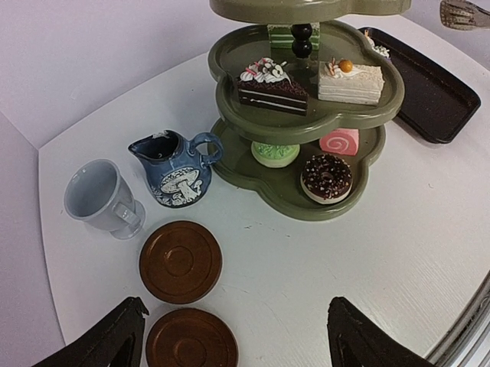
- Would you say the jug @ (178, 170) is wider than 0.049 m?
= yes
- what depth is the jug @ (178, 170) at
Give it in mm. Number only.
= 317
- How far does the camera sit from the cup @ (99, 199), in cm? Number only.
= 32.2
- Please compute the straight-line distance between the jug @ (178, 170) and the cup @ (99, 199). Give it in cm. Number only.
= 12.1
